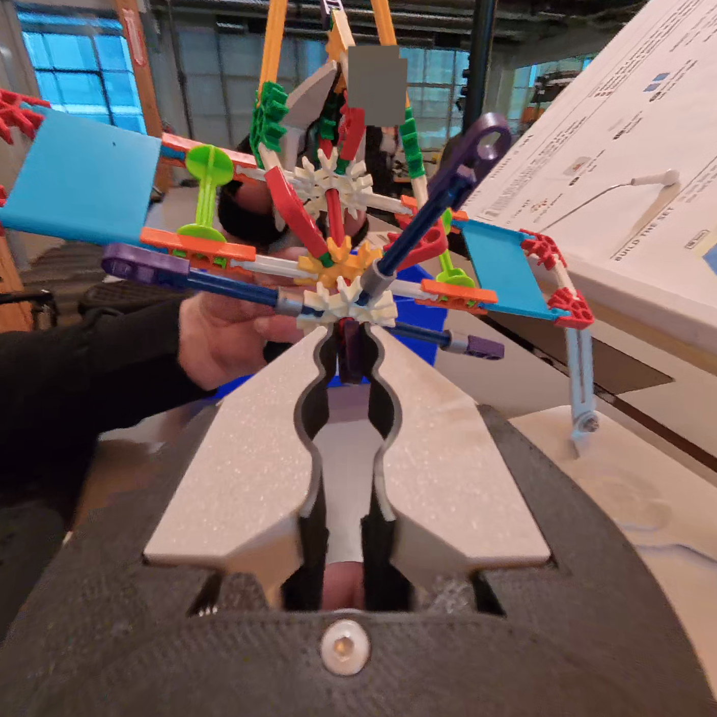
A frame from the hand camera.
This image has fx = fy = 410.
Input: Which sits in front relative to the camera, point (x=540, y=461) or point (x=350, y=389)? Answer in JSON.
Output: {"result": "point (x=540, y=461)"}
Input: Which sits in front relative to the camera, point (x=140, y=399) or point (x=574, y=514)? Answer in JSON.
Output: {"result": "point (x=574, y=514)"}
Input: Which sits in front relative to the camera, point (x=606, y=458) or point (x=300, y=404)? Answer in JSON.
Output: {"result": "point (x=300, y=404)"}
